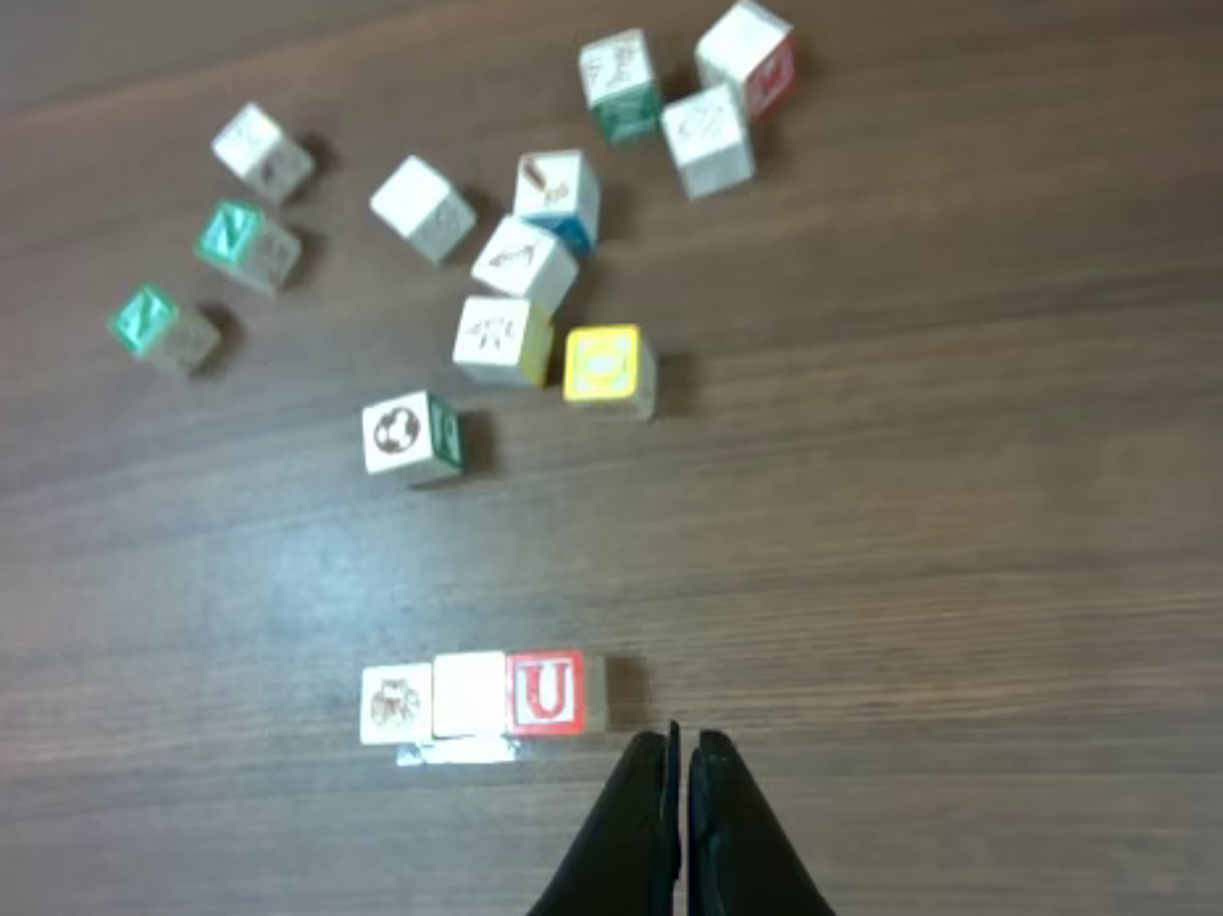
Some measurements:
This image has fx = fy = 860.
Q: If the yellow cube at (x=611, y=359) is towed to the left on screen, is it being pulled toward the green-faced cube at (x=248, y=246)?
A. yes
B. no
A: A
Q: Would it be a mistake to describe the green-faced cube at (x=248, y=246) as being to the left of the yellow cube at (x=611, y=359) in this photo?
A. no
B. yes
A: A
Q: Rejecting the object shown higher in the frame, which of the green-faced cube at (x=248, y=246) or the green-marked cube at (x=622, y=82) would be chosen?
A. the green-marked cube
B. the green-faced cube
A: B
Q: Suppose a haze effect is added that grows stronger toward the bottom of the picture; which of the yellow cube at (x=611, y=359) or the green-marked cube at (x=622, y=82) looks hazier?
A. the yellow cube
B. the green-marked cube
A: A
